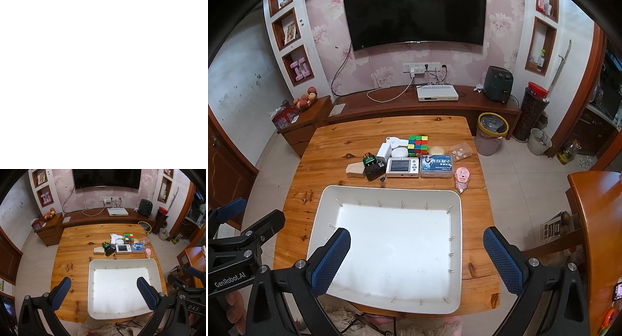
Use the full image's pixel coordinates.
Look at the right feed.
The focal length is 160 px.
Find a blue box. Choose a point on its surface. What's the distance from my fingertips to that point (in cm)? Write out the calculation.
Where the fingertips would meet: at (419, 226), depth: about 12.9 cm
Blue box: at (437, 165), depth: about 41.6 cm
Ahead = object depth - fingertip depth = 41.6 - 12.9 = 28.7 cm
Right of the fingertips: about 5.1 cm
Down from the fingertips: about -8.1 cm
Distance = sqrt(ahead^2 + right^2 + down^2) = sqrt(28.7^2 + 5.1^2 + (-8.1)^2) = 30.3 cm
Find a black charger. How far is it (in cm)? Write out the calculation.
Position in the image: (375, 169)
Opposite edges: (373, 154), (376, 178)
Size in the image = sqrt((376 - 373)^2 + (178 - 154)^2) = 24 px
Real size: about 6.8 cm
Depth = focal length * real size / size in the image = 160 * 6.8 / 24 = 45.3 cm
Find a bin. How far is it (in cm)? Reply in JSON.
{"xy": [491, 133], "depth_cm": 103.2}
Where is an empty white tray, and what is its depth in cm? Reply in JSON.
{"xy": [456, 202], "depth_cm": 32.2}
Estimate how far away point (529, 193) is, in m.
1.09
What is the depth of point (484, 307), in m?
0.25
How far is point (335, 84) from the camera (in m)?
1.19
